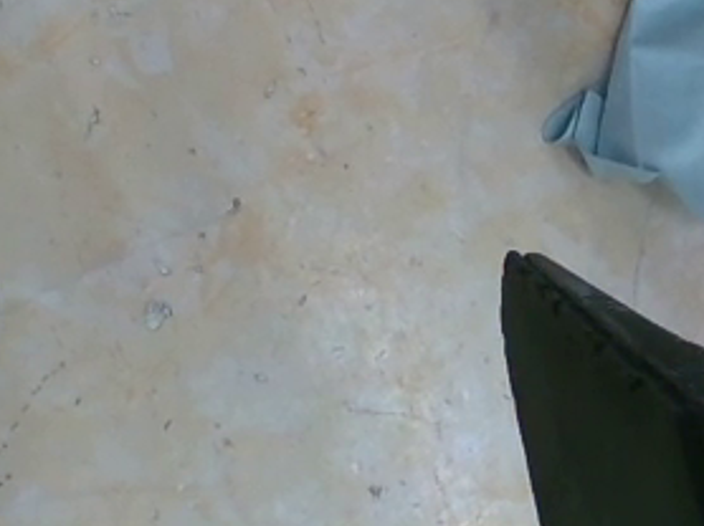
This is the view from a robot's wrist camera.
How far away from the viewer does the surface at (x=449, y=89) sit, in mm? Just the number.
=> 353
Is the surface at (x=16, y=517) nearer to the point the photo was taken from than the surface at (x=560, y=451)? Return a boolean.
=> False
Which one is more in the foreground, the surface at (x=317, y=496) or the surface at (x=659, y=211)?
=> surface at (x=317, y=496)
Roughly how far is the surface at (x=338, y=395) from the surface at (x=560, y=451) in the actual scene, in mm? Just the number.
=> 203
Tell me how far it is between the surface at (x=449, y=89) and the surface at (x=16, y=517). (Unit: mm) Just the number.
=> 201
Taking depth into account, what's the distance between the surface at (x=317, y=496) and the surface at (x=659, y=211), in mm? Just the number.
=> 162
